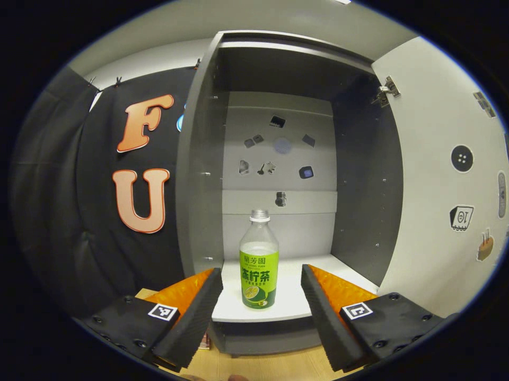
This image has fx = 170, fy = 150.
1. I'd like the distance from the camera to the bottle at (x=258, y=247).
(a) 230 millimeters
(b) 485 millimeters
a
2. Judging by the image, how wide do you think the bottle at (x=258, y=247) is?
(a) 112 millimeters
(b) 79 millimeters
(c) 40 millimeters
(d) 56 millimeters
d
